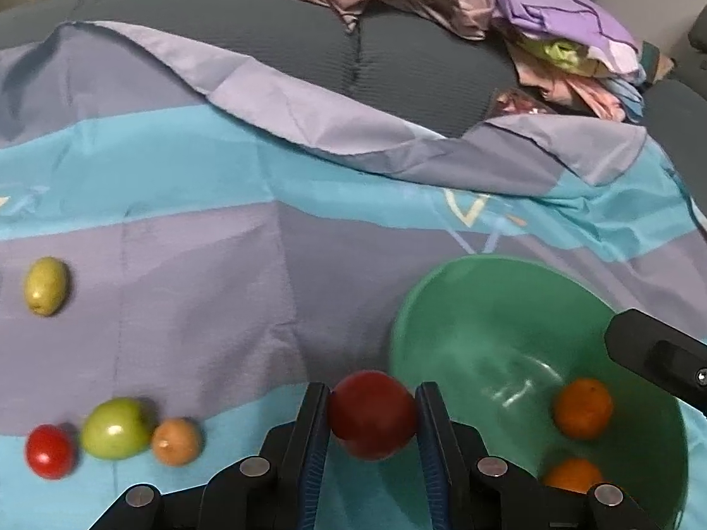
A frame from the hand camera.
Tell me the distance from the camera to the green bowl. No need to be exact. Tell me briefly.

About 24cm.

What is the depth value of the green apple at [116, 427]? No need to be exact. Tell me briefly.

The green apple at [116, 427] sits about 16cm away.

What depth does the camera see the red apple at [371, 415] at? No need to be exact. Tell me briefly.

It's about 11cm away.

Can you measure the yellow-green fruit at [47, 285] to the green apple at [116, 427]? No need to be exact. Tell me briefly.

Best guess: 13cm.

